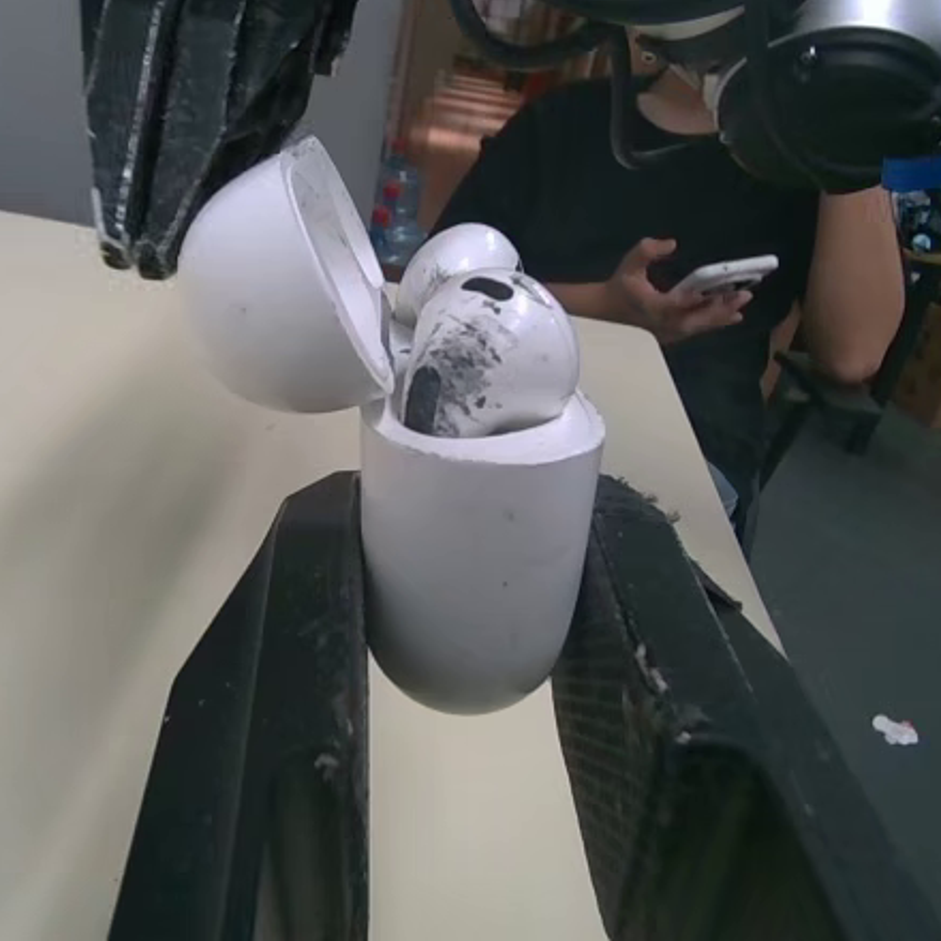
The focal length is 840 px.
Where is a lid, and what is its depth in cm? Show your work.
Pixel: (281, 276)
Endpoints: (233, 182), (340, 409)
Apparent span = sqrt((340 - 233)**2 + (409 - 182)**2) = 251 px
Physical span ~ 2.0 cm
Depth = focal length * physical span / apparent span = 840 * 2.0 / 251 = 6.7 cm
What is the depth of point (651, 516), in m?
0.076
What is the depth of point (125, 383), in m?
0.384
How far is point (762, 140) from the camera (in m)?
0.238
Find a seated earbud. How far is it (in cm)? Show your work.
Pixel: (495, 351)
Endpoints: (411, 353), (578, 353)
Apparent span = 578 - 411 = 167 px
Physical span ~ 1.4 cm
Depth = focal length * physical span / apparent span = 840 * 1.4 / 167 = 7.0 cm
